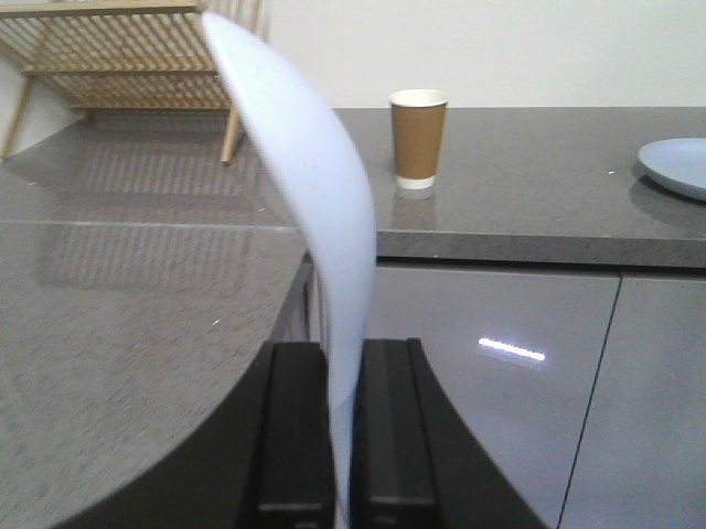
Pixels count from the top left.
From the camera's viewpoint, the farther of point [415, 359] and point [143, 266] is point [143, 266].
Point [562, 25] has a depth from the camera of 43in.
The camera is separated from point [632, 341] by 29in.
